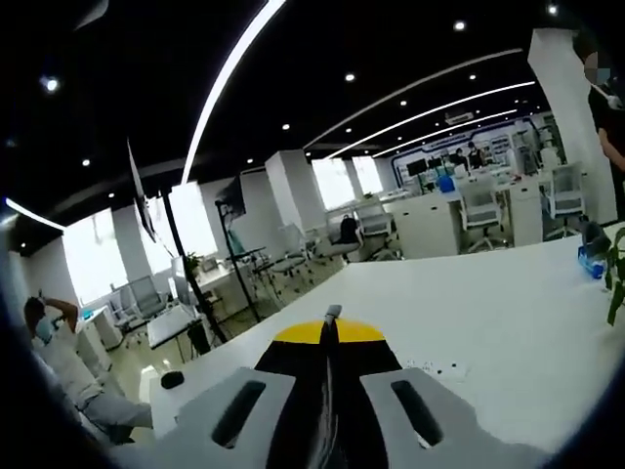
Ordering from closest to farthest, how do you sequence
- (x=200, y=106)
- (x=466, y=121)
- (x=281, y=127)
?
(x=200, y=106), (x=281, y=127), (x=466, y=121)

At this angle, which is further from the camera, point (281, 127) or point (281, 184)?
point (281, 184)

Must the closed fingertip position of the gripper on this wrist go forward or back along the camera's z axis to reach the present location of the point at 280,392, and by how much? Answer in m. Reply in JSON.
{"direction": "back", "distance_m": 0.078}

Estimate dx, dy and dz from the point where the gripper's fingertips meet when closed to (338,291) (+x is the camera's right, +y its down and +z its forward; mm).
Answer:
(56, 221, 734)

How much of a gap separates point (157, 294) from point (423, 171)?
21.810 ft

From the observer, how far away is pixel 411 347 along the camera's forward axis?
0.396m

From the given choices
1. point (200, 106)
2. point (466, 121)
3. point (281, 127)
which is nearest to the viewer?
point (200, 106)

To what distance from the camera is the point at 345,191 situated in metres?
5.433

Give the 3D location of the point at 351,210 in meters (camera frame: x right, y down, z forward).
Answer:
(0.419, -0.256, 3.048)

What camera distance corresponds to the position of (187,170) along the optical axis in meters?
3.363

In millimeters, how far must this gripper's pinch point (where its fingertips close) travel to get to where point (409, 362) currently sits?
372

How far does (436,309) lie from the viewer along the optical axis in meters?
0.497

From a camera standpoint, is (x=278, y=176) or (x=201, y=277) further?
(x=278, y=176)

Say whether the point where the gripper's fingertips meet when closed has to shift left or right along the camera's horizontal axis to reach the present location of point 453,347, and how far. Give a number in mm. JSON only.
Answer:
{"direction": "right", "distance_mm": 277}

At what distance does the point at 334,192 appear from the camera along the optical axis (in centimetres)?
530.2

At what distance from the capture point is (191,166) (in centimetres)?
366.2

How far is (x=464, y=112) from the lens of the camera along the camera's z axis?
4.209 m

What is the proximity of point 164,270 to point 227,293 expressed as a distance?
2085mm

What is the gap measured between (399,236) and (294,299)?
1.690 m

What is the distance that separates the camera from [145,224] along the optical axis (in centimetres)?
75.2

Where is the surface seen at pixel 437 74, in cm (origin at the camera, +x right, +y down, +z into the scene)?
(193.3, -259.3, 236.9)

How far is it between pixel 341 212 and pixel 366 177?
2.607 meters

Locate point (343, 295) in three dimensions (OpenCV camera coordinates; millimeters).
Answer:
(83, 277, 810)

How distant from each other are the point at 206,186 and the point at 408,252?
177.53 inches

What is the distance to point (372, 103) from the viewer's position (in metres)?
3.366

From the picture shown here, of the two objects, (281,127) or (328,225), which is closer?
(328,225)

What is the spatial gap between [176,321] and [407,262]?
107.8 cm
